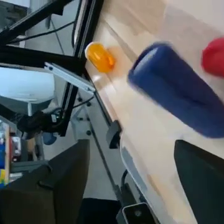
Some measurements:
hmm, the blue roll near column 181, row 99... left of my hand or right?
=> Right.
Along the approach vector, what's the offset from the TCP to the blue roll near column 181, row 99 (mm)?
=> 67 millimeters.
